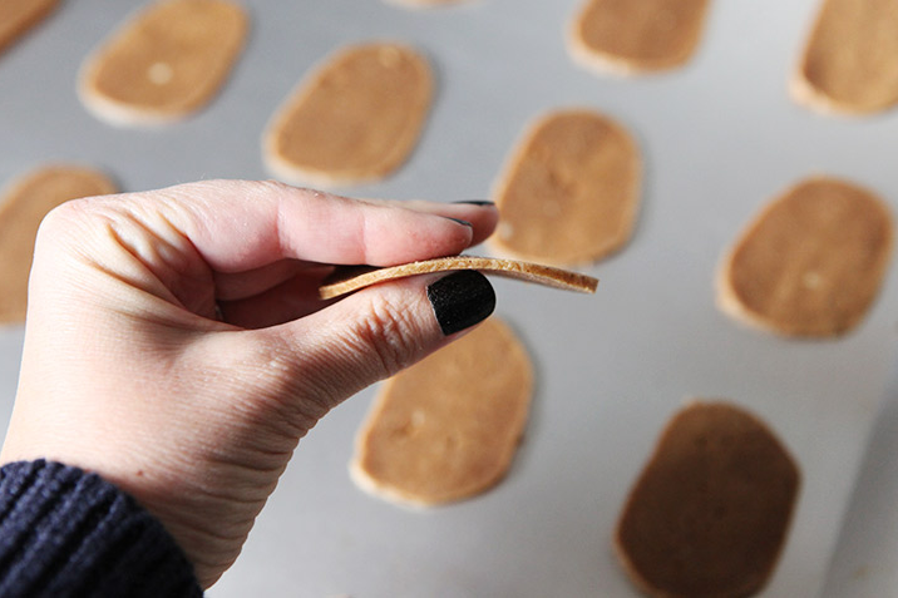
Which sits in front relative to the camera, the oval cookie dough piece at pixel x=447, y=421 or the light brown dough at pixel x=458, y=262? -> the light brown dough
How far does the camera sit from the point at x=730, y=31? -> 55.5 cm
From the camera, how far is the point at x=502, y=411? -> 45.4 cm
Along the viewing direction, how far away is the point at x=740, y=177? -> 51.2 cm
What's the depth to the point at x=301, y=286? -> 38.2 cm
